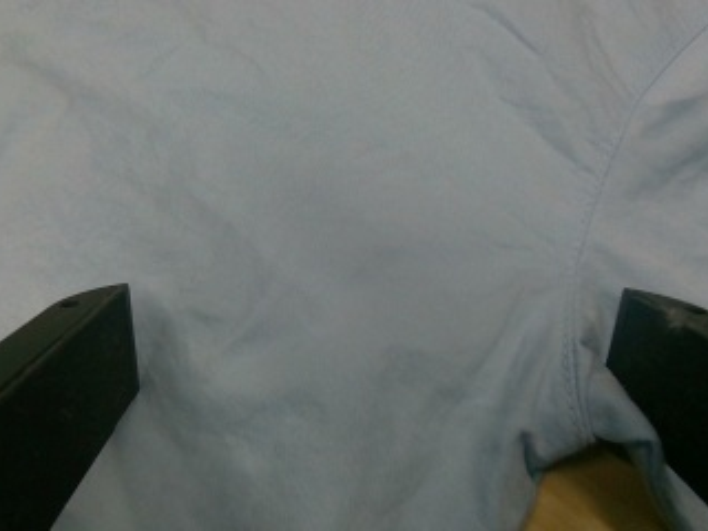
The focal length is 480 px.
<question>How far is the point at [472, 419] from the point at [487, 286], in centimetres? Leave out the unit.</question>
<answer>3.4</answer>
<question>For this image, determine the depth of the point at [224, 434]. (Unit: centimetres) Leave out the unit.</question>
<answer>9.6</answer>
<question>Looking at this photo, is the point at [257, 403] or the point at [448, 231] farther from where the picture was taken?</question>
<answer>point at [448, 231]</answer>
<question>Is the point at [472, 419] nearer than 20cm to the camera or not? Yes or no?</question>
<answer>Yes.</answer>
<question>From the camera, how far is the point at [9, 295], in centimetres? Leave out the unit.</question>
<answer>11.2</answer>
